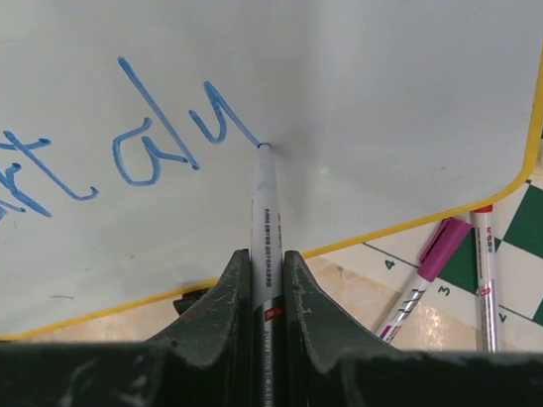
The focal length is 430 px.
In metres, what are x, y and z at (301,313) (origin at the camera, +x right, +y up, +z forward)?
(0.006, -0.022, 0.086)

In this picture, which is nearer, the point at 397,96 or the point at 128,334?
the point at 397,96

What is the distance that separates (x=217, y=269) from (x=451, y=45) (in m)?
0.17

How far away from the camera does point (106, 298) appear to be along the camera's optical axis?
0.863 feet

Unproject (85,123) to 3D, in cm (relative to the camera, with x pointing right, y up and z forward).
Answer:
(-6.7, 2.9, 15.6)

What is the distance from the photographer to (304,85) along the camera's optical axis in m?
0.15

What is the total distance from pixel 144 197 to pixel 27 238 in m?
0.07

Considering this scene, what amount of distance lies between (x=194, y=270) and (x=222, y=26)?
0.15 metres

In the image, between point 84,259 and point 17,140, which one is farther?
point 84,259

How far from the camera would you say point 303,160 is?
18.4 cm

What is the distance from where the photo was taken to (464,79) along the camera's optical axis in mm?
156

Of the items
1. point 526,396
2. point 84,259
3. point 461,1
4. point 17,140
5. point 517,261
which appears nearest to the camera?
point 526,396

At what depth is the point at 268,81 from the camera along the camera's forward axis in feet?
0.49

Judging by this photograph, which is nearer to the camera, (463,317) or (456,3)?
(456,3)

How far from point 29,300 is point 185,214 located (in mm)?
124

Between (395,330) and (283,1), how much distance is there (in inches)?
8.02

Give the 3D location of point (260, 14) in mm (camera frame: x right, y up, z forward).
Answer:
(-3, 57, 129)

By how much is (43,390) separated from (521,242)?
275mm

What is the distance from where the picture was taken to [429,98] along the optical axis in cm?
16.2

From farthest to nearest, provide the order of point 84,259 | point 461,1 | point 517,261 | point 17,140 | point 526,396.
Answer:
point 517,261, point 84,259, point 17,140, point 461,1, point 526,396

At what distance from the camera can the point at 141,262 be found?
235 mm

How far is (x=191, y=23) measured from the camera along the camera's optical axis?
5.08 inches

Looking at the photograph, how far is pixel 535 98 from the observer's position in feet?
0.55
